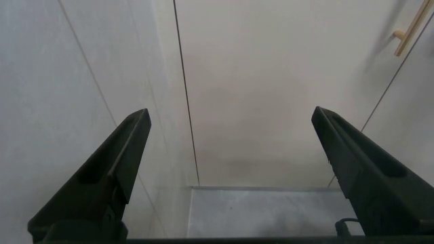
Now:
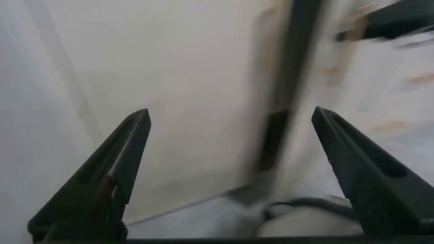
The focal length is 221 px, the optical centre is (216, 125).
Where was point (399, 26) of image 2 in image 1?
out of view
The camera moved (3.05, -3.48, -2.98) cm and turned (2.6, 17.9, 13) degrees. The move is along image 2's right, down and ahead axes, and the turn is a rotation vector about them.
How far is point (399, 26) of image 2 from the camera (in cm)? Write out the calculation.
Same point in image 1: out of view, so can't triangulate
Depth by eye ~ 35.2 cm
